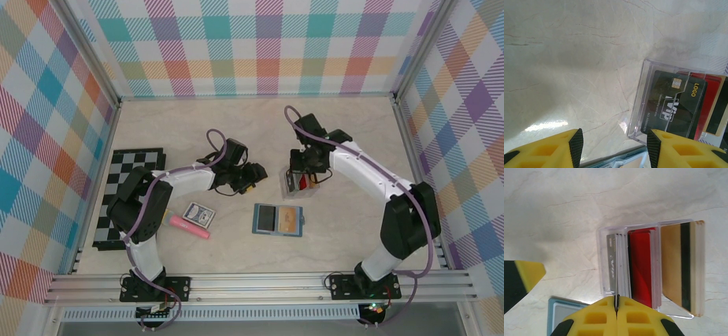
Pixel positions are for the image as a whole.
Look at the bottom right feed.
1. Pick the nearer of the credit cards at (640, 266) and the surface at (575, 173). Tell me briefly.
The credit cards at (640, 266), I think.
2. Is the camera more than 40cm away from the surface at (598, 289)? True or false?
False
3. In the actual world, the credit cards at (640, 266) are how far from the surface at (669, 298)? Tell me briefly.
Somewhere around 5.2cm.
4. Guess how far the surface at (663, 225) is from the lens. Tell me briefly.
About 19.5cm.
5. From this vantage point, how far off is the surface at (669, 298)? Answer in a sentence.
The depth is 15.8cm.
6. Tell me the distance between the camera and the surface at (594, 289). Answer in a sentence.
The camera is 22.6cm from the surface at (594, 289).
